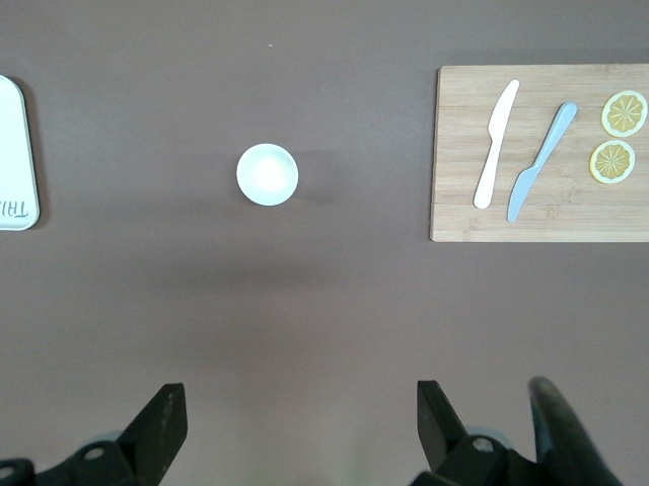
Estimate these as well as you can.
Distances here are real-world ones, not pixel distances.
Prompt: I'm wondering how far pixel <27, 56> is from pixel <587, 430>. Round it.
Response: 101 centimetres

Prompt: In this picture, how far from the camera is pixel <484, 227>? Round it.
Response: 56 centimetres

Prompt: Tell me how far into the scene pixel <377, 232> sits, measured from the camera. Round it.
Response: 58 centimetres

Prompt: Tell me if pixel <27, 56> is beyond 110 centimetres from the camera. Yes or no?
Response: No

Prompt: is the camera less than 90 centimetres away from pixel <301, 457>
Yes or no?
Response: Yes

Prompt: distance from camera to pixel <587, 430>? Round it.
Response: 63 centimetres

